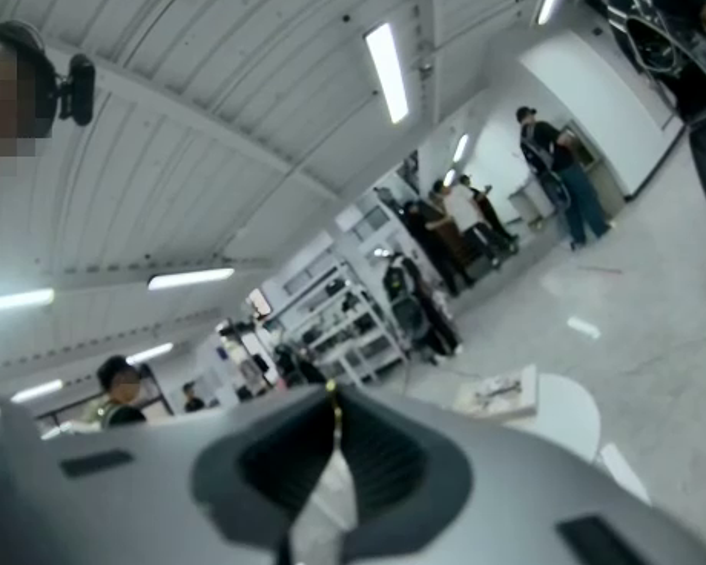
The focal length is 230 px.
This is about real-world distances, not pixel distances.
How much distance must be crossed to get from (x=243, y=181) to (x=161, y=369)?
5171mm

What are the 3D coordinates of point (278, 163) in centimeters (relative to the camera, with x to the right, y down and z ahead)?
(-72.9, -118.3, 205.1)

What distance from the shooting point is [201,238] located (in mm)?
2566

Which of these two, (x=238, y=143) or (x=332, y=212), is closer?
(x=238, y=143)

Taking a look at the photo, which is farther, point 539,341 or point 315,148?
point 315,148

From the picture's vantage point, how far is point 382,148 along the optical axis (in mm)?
3458

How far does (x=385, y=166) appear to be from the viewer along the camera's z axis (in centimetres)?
362.6

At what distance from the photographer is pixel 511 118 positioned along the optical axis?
293.6 centimetres

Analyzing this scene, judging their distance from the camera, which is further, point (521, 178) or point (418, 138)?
point (521, 178)

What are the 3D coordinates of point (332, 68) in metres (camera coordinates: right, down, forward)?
(-0.156, -1.907, 1.589)

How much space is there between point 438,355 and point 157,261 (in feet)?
11.86

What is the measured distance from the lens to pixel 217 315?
4661mm

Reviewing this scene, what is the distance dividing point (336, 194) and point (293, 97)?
7.315ft

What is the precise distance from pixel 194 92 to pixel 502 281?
4318 mm

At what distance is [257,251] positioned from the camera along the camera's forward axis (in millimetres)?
3914

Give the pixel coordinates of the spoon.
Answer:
[329, 498]

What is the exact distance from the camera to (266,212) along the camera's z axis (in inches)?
120.68

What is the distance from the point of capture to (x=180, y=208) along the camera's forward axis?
75.22 inches
